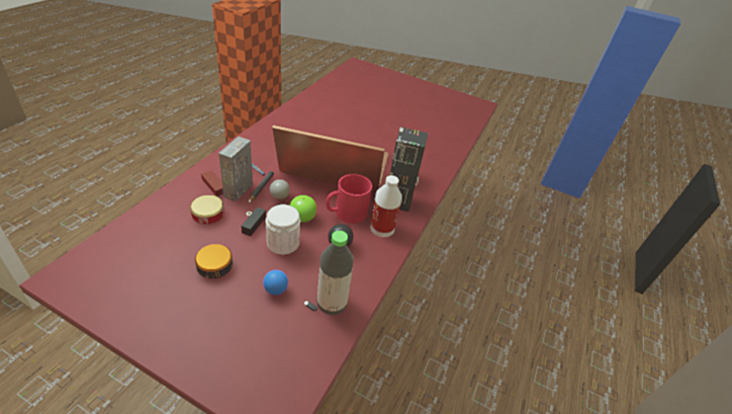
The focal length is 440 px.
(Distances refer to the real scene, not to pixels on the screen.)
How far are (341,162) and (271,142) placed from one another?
34.3 cm

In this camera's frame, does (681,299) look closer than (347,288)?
No

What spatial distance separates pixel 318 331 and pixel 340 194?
0.377 metres

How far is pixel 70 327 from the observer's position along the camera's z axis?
73.04 inches

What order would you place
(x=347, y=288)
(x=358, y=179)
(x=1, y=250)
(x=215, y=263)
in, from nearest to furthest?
(x=347, y=288) → (x=215, y=263) → (x=358, y=179) → (x=1, y=250)

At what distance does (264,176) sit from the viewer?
1.338 m

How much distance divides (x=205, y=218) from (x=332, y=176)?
15.17 inches

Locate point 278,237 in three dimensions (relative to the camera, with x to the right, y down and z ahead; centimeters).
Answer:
(-21.3, 7.4, 107.1)

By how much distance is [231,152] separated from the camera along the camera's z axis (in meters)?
1.150

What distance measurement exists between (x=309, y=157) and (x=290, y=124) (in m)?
0.357

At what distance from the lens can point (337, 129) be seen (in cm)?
158.0

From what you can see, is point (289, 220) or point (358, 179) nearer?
point (289, 220)

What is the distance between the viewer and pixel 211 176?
4.174 feet

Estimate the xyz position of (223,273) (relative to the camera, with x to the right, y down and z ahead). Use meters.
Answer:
(-0.337, 0.156, 1.035)

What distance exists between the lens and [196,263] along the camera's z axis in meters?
1.024

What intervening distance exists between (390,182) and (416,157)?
0.118 m

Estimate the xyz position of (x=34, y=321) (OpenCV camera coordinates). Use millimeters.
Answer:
(-1410, 487, 1854)

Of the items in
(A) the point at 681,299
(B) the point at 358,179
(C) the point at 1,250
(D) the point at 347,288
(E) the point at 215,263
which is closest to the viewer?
(D) the point at 347,288

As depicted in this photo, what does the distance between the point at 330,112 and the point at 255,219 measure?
66.4 cm

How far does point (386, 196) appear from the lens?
1.125 meters

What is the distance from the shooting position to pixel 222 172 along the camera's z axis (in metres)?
1.184

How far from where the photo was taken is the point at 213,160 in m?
1.364

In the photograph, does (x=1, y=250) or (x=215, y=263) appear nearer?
(x=215, y=263)
